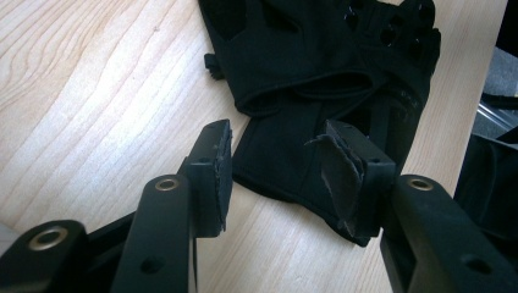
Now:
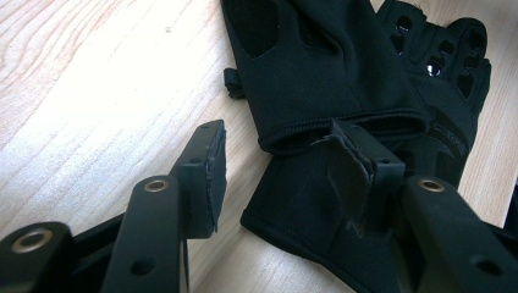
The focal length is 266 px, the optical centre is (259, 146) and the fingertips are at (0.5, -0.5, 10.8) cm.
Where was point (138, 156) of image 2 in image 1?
[139, 131]
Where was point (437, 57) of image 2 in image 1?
[389, 30]
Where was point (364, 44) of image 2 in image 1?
[319, 23]
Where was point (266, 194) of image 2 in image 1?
[245, 149]
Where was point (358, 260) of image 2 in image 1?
[325, 195]
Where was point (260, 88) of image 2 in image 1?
[233, 63]
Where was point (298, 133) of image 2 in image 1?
[265, 93]
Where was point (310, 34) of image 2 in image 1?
[274, 19]
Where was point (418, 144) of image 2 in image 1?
[375, 104]
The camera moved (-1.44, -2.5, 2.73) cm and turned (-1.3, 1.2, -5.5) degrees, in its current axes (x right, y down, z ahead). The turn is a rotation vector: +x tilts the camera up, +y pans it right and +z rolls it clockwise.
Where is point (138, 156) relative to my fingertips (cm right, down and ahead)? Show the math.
Same point in image 1: (139, 131)
Lens distortion: small
Corrected for the turn = (139, 131) rotated by (1.3, -1.2, 5.5) degrees = (134, 113)
Parallax in y = 113 - 156 = -43 px
Pixels from centre = 113 - 146 = -33 px
Depth = (focal length * move down - pixels from centre * move ahead) / parallax = (266 * (-2.5) - (-33) * 2.73) / (-43) = (-665 - (-90.09)) / (-43) = -574.91 / (-43) = 13.4 cm
Right of the camera = (x - centre x) * depth / focal length = (138 - 259) * 13.4 / 266 = -6.1 cm
Down from the camera = (y - centre y) * depth / focal length = (156 - 146) * 13.4 / 266 = 0.5 cm
Offset = (right, down, depth) - fingertips = (-6.1, 0.5, 13.4) - (0.5, -0.5, 10.8) = (-6.6, 1.0, 2.6) cm
If I closed now, would that point be between the fingertips? no
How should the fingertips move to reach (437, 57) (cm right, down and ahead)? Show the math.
Same point in image 1: (389, 30)
Lens distortion: small
Corrected for the turn = (389, 30) rotated by (1.3, -1.2, 5.5) degrees = (394, 37)
Parallax in x = 394 - 437 = -43 px
Pixels from centre = 394 - 259 = 135 px
Depth = (focal length * move right - pixels from centre * move ahead) / parallax = (266 * (-1.44) - 135 * 2.73) / (-43) = (-383.04 - 368.55) / (-43) = -751.59 / (-43) = 17.5 cm
Right of the camera: about 11.9 cm
Down from the camera: about -5.9 cm
Offset = (right, down, depth) - fingertips = (11.9, -5.9, 17.5) - (0.5, -0.5, 10.8) = (11.4, -5.4, 6.7) cm
If I closed now, would that point be between the fingertips? no
